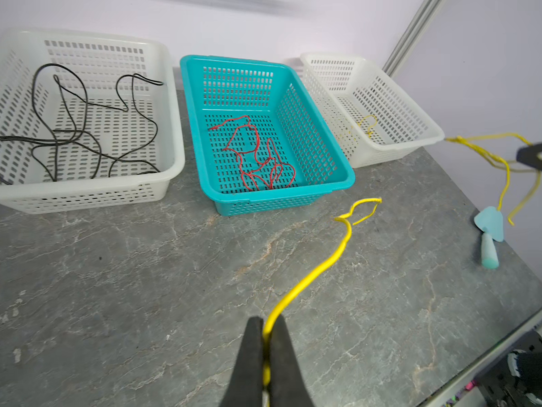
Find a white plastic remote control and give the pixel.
I don't see a white plastic remote control.

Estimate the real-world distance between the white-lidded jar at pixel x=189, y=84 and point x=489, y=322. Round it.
I can't spot any white-lidded jar.

Where in the image do you see the teal scraper, and how far from the camera (in inches)?
x=489, y=226, 23 inches

Please tell me the depth of the teal basket at pixel x=269, y=197 as seen from the camera. Round it.
Approx. 13 inches

